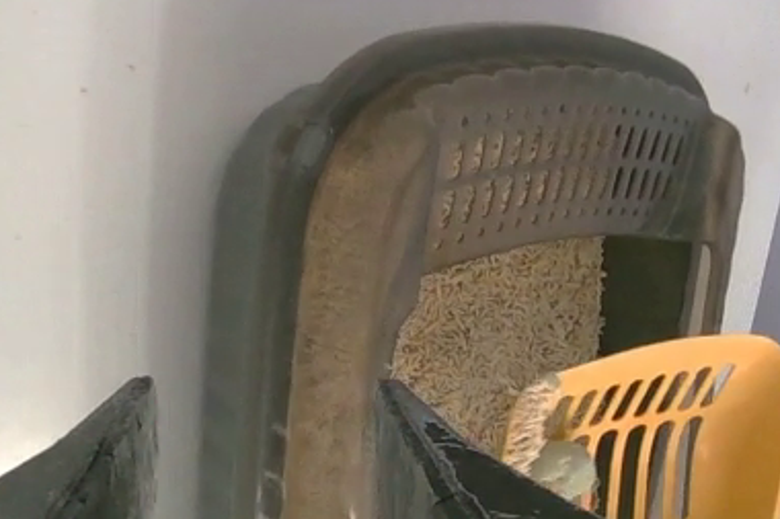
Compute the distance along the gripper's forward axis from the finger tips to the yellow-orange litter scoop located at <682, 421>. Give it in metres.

0.054 m

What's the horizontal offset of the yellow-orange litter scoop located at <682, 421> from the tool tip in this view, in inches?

right: 5.4 in

